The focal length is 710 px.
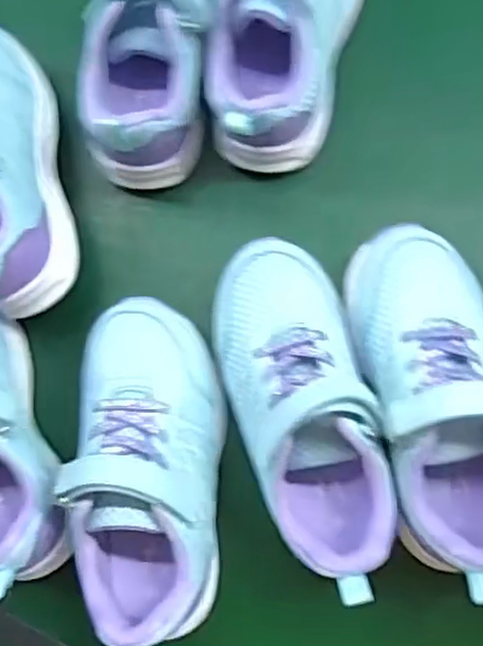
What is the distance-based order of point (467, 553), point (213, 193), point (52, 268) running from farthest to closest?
point (213, 193) → point (52, 268) → point (467, 553)

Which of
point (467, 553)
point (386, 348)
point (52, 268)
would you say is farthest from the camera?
point (52, 268)

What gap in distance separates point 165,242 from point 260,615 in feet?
0.83

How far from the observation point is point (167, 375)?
0.39m

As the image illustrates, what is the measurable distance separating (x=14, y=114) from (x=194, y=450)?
8.58 inches

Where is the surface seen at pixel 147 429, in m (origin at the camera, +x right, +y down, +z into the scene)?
(-0.050, 0.057, 0.377)

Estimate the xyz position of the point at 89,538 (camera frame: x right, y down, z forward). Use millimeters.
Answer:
(-80, 114, 372)

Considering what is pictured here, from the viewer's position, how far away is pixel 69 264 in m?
0.42

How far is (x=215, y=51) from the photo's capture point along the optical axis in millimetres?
413

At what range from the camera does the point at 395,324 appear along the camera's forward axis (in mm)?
374

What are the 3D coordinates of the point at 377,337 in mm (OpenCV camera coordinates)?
(73, 8, 382)

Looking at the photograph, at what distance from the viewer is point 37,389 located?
1.463ft

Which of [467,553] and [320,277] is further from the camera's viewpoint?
[320,277]

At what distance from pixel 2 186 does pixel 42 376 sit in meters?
0.12

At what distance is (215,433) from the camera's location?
40.8 centimetres

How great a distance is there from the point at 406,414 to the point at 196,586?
143mm

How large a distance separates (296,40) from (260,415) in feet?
0.68

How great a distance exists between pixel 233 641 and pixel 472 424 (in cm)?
23.6

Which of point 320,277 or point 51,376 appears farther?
point 51,376

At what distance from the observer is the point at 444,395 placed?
348 millimetres

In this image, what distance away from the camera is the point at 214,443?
1.331 feet

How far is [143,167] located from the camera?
16.87 inches

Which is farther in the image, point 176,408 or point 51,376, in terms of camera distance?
point 51,376
